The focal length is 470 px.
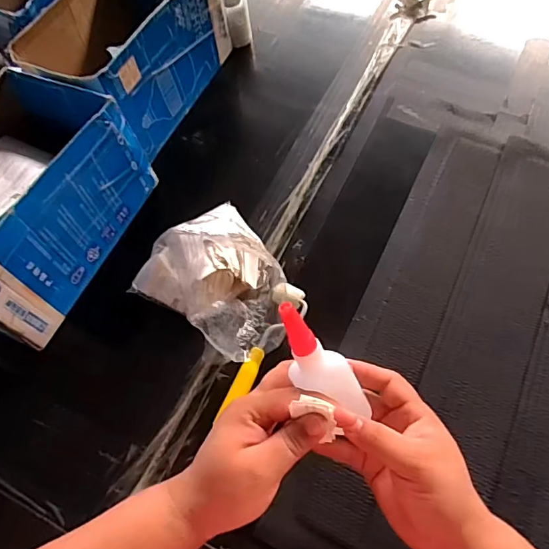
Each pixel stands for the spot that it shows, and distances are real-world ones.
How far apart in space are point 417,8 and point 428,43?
7.6 cm

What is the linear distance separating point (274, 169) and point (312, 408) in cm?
41.6

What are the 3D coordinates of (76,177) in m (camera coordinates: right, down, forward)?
(-0.219, -0.107, 0.524)

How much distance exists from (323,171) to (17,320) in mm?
417

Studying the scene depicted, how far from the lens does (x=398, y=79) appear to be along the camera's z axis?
2.331ft

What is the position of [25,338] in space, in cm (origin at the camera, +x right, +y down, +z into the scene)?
(-28.1, 7.3, 53.7)

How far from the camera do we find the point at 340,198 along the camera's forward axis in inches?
24.50

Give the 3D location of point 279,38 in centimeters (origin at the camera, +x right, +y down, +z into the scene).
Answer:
(0.9, -39.9, 79.0)

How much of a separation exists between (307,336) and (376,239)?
0.306 metres

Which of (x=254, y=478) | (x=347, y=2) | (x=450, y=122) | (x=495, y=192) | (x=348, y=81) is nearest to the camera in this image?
(x=254, y=478)

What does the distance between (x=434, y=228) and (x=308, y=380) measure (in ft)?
1.094

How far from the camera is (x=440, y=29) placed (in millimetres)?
756

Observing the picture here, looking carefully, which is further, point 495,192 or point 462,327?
point 495,192

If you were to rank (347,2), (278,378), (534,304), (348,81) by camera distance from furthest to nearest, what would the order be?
(347,2)
(348,81)
(534,304)
(278,378)

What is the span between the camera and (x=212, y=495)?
0.307 meters

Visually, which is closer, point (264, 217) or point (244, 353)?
point (244, 353)

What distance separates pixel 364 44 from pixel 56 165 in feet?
1.715

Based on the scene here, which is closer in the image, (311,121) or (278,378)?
(278,378)

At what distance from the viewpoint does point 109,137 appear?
1.791 ft

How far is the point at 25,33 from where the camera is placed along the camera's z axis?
0.610 metres

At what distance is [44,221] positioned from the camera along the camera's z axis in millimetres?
506

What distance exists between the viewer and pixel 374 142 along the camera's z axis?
0.655 m

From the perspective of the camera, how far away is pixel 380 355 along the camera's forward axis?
515 mm
